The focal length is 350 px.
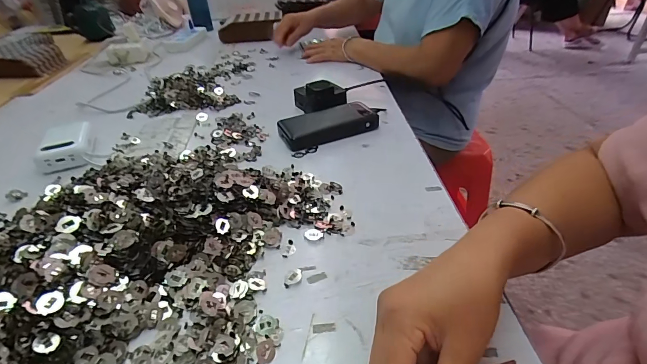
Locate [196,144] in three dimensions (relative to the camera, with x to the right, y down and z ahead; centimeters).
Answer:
(-20.7, -6.0, 57.7)

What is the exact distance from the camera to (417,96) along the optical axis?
31.44 inches

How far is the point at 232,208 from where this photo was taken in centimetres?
38.7

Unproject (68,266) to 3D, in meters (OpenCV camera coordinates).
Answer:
(-0.225, 0.074, 0.312)

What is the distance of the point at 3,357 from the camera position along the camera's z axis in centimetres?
26.3

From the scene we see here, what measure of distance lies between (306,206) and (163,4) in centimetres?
117.2

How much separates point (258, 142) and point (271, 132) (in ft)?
0.12

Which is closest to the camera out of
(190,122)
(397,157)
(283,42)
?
(397,157)

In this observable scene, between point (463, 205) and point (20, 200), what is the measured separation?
1188 mm

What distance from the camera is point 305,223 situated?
40.9cm

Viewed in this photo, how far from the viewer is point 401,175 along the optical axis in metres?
0.48

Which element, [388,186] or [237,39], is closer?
[388,186]

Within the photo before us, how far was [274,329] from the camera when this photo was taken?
1.007 feet

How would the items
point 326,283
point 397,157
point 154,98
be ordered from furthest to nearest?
point 154,98 > point 397,157 > point 326,283

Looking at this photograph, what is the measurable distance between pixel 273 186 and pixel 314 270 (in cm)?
12.4

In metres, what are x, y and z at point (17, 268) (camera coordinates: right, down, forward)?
(-0.268, 0.076, 0.310)

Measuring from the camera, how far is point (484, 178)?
3.439 ft

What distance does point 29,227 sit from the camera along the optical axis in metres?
0.36

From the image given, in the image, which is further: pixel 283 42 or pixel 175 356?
pixel 283 42

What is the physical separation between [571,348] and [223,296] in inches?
13.97

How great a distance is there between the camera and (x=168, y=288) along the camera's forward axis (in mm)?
335

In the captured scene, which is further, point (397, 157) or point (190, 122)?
point (190, 122)

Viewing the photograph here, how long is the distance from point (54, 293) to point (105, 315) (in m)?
0.04
